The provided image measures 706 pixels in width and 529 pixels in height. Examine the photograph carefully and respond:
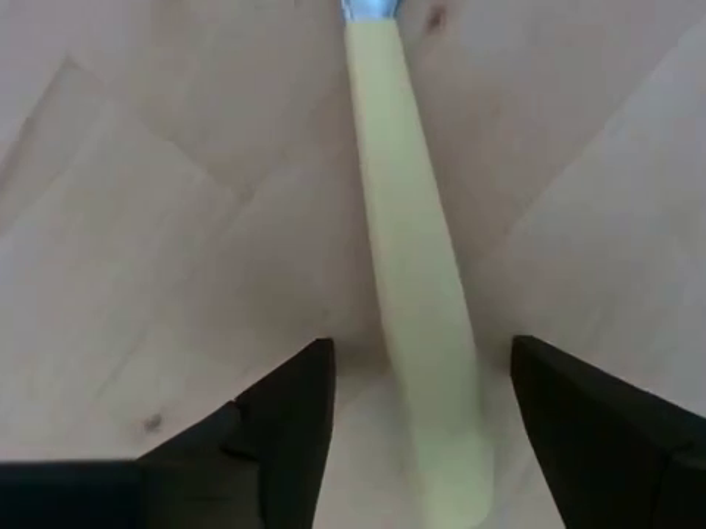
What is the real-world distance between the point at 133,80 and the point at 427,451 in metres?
0.09

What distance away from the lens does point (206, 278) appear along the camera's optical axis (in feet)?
0.30

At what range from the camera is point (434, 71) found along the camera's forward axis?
81 mm

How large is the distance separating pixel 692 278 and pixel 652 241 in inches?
0.42

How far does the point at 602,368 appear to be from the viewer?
9.1 cm

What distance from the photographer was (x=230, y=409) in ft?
0.24

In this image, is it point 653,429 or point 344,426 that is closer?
point 653,429

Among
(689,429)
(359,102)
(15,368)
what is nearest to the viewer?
(689,429)

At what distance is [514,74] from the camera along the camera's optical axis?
0.261 feet

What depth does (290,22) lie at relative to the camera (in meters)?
0.08

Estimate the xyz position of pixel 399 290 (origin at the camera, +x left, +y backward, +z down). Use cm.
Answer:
(-0.9, -8.9, 0.5)

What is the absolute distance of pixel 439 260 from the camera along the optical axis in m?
0.09

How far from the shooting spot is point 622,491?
65 mm

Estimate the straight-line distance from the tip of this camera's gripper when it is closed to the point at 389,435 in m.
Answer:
0.02

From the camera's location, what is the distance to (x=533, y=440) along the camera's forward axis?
9.3 cm

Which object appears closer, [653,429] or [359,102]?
[653,429]

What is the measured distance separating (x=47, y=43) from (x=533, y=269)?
3.80 inches

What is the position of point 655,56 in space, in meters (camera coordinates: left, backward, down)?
(-0.052, -0.078, -0.036)

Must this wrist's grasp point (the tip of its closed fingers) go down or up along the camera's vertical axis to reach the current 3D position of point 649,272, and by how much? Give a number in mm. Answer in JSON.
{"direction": "up", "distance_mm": 19}

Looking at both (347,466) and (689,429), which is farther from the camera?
(347,466)

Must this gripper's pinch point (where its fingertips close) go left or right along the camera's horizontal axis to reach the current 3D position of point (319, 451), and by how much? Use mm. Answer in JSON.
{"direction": "left", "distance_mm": 22}

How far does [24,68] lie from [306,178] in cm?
5.5

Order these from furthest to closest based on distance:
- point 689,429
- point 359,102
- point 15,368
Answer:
1. point 15,368
2. point 359,102
3. point 689,429

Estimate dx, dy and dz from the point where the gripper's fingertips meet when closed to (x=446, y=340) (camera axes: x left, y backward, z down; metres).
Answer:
(-0.003, 0.018, -0.006)

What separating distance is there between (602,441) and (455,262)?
0.123ft

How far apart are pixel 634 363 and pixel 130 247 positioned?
9.8 centimetres

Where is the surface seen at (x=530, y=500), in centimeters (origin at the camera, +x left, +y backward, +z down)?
(-3.8, -10.0, 5.1)
